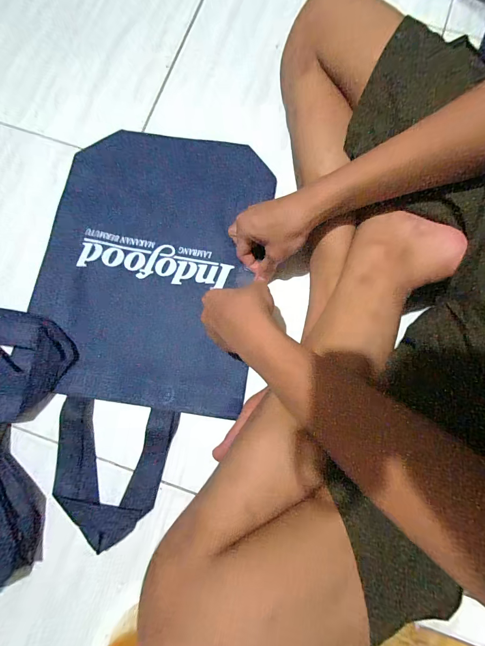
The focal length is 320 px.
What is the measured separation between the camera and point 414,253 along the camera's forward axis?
1.105 ft

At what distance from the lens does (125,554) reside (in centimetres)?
37.7

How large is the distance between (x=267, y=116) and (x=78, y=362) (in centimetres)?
45.2

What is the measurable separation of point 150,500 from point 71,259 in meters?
0.336

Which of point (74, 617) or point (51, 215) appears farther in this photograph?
point (51, 215)

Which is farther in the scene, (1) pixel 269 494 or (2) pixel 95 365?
(2) pixel 95 365

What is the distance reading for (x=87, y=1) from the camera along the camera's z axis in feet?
1.819

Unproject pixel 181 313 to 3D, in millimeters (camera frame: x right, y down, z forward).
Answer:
(-84, -14, 435)

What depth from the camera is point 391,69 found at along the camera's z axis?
357 millimetres

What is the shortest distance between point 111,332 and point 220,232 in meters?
0.205

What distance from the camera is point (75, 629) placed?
402 millimetres

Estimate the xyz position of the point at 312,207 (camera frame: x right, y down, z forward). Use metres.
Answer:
(0.075, -0.124, 0.342)

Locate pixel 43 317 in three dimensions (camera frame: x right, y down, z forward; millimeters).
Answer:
(-268, -8, 428)

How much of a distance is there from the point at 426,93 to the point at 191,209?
31.5 cm

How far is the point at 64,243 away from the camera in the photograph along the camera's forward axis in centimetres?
44.9

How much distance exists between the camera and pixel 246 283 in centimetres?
44.2

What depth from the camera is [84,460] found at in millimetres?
399

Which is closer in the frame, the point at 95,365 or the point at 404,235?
the point at 404,235

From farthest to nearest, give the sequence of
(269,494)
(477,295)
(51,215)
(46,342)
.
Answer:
(51,215), (46,342), (477,295), (269,494)

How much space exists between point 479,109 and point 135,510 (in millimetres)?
540

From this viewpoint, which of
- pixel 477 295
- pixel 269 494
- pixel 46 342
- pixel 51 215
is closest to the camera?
pixel 269 494

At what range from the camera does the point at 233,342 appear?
12.56 inches

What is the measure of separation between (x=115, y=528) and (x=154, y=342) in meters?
0.228
